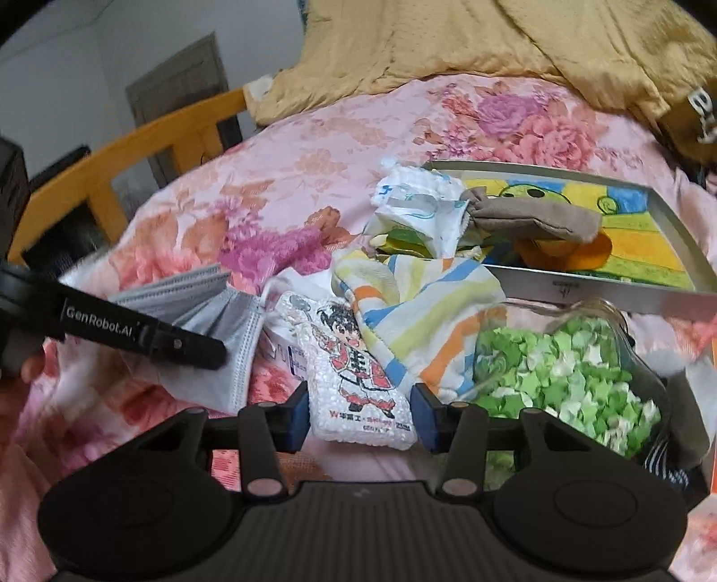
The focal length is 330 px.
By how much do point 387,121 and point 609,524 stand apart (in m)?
0.625

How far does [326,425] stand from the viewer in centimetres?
12.8

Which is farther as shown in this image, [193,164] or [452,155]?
[193,164]

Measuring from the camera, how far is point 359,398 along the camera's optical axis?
5.58 inches

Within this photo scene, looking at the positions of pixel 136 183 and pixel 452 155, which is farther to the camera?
pixel 136 183

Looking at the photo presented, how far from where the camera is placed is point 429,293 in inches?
8.04

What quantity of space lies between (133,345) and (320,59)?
3.187ft

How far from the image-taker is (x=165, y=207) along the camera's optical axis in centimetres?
31.3

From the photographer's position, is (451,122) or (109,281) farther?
(451,122)

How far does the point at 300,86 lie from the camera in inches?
26.19

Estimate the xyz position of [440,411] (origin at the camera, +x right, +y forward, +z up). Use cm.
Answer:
(2.5, 10.3, -3.3)

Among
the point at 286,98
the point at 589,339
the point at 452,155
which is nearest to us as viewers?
the point at 589,339

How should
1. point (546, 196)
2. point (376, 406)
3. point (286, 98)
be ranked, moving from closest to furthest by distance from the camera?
point (376, 406)
point (546, 196)
point (286, 98)

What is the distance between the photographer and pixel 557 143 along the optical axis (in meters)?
0.448

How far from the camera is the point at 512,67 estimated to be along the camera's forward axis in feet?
1.616

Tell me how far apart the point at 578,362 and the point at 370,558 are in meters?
0.185

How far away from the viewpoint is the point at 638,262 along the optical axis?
0.267 metres

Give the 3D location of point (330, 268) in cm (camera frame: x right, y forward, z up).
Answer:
(-3.1, 32.0, 4.1)

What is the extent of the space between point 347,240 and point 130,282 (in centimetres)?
22.6

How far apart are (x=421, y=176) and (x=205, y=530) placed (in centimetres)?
37.2

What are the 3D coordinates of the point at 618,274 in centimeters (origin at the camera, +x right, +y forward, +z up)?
(25.5, 26.0, 3.6)

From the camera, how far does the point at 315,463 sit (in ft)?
0.574

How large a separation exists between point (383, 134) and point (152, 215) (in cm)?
39.4
